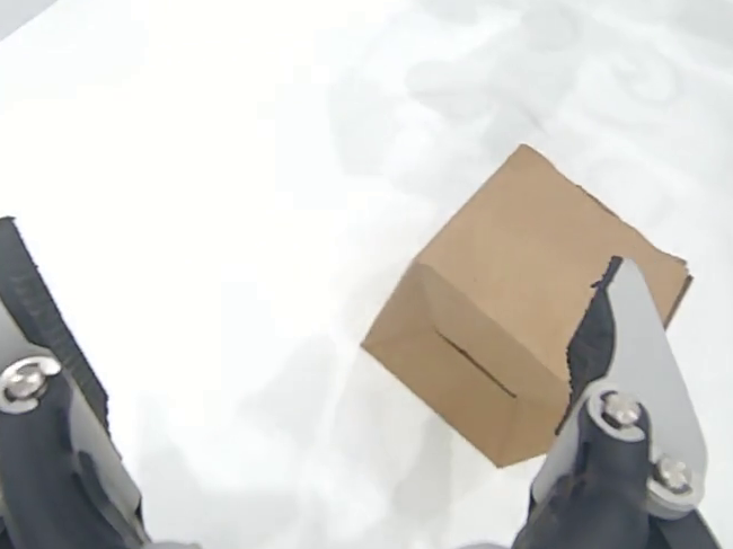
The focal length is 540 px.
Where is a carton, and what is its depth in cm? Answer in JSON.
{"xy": [535, 319], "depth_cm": 17.5}
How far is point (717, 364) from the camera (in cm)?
28.1
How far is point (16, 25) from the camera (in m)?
1.149
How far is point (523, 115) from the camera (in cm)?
35.2
